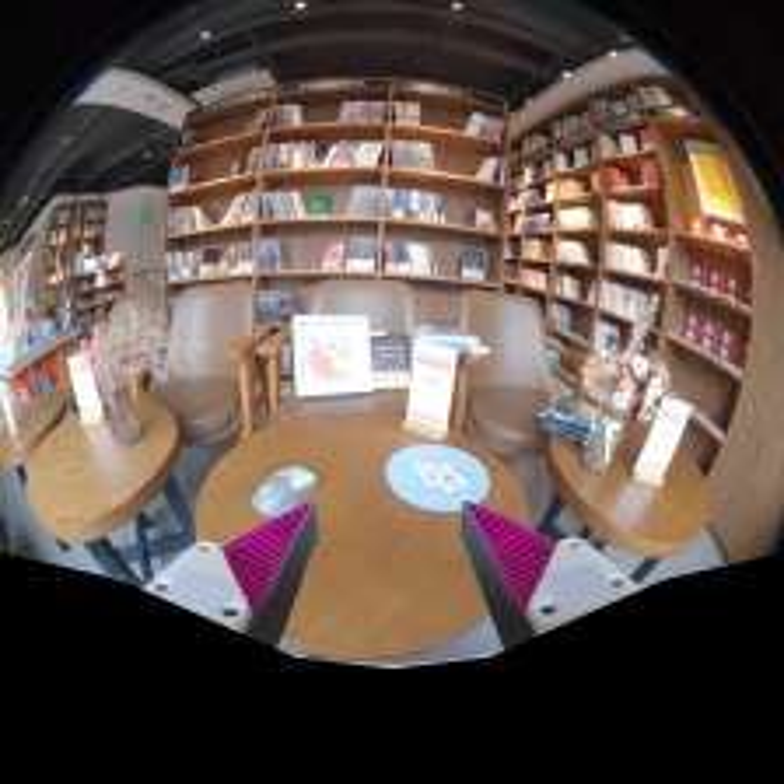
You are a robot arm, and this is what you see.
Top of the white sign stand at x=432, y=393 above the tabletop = 19.7 cm
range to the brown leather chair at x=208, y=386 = 107.6 cm
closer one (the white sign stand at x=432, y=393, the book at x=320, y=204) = the white sign stand
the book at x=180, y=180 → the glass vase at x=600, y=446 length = 279.8 cm
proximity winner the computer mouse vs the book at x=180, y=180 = the computer mouse
